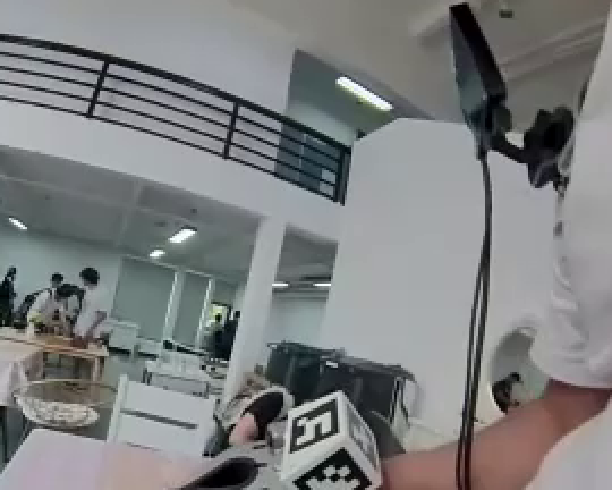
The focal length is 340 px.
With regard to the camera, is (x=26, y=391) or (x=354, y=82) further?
(x=354, y=82)

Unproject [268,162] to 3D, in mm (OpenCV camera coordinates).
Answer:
(-421, -1001, 4215)

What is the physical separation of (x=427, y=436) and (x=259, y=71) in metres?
4.228

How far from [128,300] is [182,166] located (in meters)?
3.905

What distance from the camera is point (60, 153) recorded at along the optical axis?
273.3cm

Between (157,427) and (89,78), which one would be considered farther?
(89,78)

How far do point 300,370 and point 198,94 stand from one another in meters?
3.162

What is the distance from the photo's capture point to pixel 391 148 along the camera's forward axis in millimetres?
4063

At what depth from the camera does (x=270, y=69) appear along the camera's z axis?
4.338 metres

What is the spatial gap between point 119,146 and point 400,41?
4713 millimetres

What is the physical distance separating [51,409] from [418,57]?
6.717 meters

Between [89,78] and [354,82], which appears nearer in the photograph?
[89,78]

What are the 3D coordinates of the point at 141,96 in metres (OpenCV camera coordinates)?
(-1.638, -1.679, 3.370)

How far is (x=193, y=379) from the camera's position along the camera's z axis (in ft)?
11.180

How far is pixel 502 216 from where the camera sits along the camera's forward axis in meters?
2.800

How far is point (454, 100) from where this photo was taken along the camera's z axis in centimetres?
613.0

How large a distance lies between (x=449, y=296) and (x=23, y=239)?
22.524 ft

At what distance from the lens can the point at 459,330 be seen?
271.4 centimetres

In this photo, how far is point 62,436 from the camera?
2.000 feet

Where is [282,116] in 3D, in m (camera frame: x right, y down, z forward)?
(-0.237, -1.555, 4.240)

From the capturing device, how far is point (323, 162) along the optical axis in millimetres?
4710

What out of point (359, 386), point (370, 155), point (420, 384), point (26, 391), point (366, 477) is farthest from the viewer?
point (370, 155)

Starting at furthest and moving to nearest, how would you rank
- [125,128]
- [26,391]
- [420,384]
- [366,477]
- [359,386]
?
[125,128], [420,384], [359,386], [26,391], [366,477]
